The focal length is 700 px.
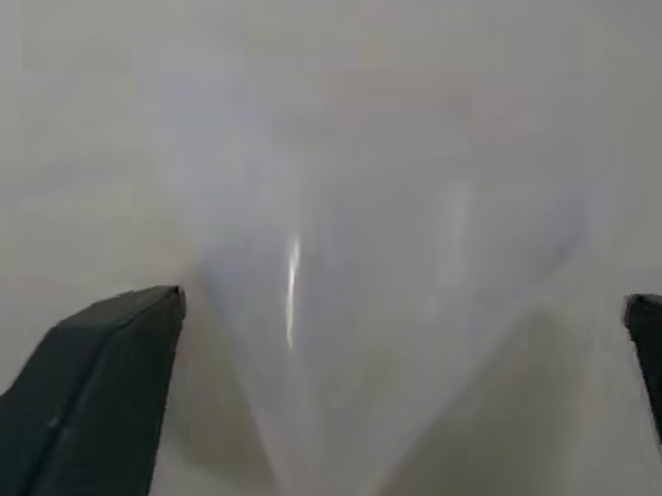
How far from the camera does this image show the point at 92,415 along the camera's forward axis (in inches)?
2.64

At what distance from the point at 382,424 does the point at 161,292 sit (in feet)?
0.12

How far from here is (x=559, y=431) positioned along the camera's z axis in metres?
0.10

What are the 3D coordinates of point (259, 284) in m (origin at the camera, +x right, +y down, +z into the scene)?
(-0.011, 0.005, 0.104)

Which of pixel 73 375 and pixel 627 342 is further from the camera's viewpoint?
pixel 627 342

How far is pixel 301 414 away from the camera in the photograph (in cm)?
9.8

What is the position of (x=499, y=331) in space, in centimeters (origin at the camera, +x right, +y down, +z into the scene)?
(2.5, 1.3, 10.3)

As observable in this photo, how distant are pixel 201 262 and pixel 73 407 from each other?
4.4 centimetres

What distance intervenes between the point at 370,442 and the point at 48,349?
4.7cm

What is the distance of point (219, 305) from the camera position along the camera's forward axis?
0.340ft

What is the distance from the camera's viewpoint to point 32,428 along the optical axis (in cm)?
6.2

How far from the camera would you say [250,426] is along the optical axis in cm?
9.7

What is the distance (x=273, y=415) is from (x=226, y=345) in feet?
0.04

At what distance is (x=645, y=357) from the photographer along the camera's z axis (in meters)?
0.09

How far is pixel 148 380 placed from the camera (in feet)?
0.27
